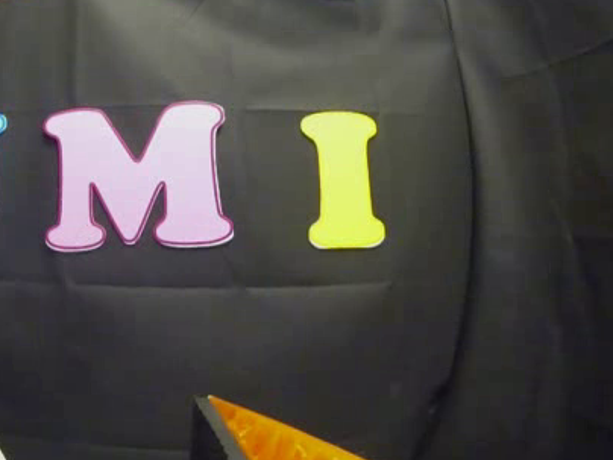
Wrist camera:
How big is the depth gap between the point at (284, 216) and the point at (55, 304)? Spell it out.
Seven inches
